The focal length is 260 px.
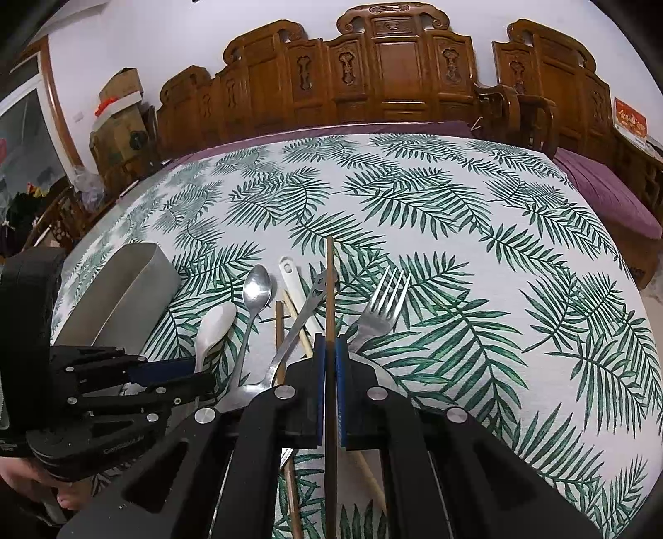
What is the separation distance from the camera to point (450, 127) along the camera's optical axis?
32.40 inches

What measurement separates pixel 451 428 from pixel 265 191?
401 millimetres

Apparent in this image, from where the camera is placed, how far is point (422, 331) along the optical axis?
17.6 centimetres

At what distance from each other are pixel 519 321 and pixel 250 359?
0.708 feet

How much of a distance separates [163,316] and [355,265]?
214mm

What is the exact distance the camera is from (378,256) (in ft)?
0.778

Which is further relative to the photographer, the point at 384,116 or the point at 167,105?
the point at 167,105

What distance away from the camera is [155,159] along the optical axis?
4.873ft

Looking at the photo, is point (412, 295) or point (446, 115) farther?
point (446, 115)

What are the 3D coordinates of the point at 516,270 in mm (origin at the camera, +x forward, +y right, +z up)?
(193, 175, 8)

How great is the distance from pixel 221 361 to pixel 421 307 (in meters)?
0.167

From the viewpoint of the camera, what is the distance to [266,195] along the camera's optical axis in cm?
37.3

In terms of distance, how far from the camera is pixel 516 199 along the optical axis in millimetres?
267

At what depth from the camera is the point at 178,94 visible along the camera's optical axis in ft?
3.921

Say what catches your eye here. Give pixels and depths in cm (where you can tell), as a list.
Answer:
- green leaf-print cloth (456,215): 26.1 cm
- dark brown chopstick (329,290)

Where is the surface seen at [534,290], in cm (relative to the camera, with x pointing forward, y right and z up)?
(17.4, 18.3, -0.9)

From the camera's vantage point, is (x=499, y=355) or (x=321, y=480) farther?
(x=499, y=355)

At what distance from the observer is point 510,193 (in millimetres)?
280
